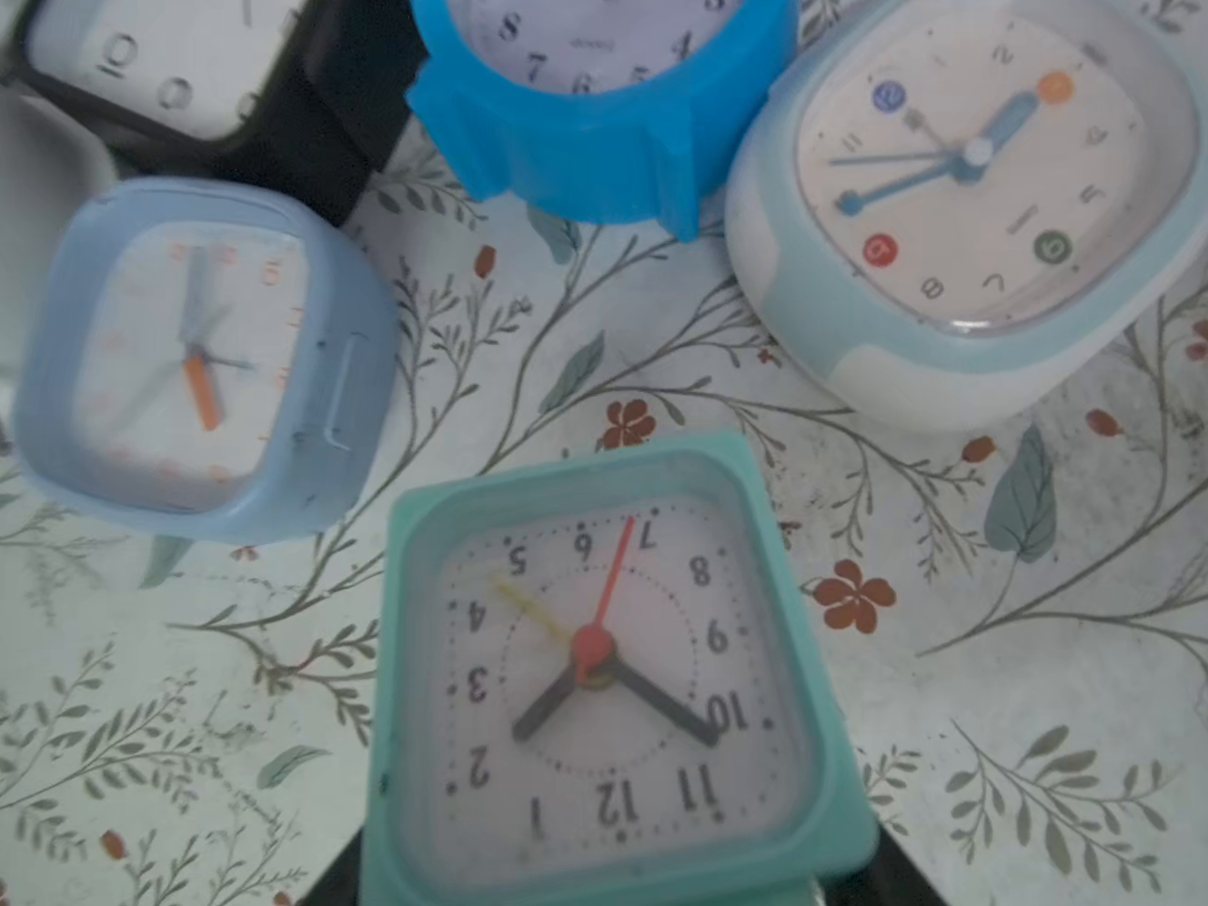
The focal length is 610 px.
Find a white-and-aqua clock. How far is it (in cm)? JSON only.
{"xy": [980, 176], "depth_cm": 14.2}
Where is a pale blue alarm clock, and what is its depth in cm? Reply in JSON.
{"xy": [209, 362], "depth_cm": 17.2}
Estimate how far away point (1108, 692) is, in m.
0.151
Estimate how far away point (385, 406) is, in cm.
18.7
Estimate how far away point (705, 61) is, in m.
0.145
